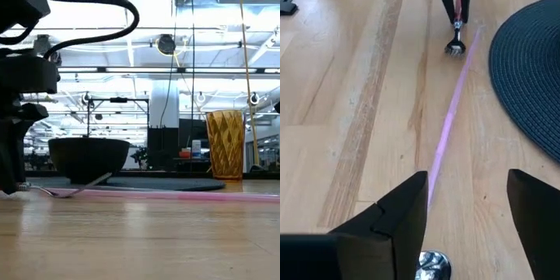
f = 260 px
- Tool tip moves 6 cm along its heading. Still short of the thin pink straw at <445, 132> afterwards? (yes/no)
- yes
